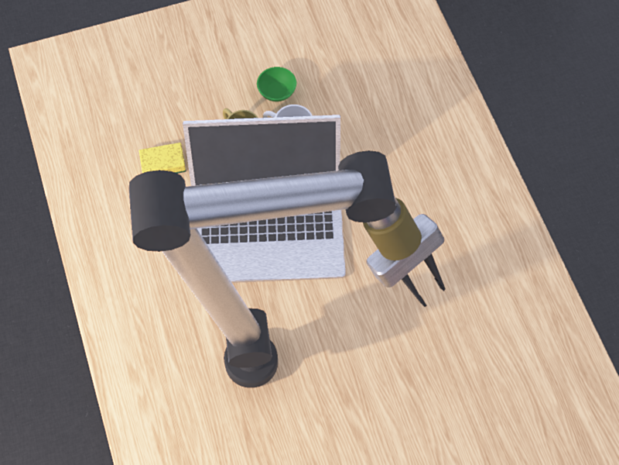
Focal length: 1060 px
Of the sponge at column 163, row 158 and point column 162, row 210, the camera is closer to point column 162, row 210.
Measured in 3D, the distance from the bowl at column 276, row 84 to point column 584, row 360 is eighty-six centimetres.
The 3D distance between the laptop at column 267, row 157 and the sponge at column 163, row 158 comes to twenty-three centimetres.
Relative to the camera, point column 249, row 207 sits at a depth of one hundred forty-seven centimetres.
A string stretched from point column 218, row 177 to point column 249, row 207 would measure sixty-seven centimetres.
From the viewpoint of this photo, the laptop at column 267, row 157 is two hundred nine centimetres away.
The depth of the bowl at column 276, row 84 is two hundred twenty-eight centimetres.
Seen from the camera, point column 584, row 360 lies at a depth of two hundred centimetres.
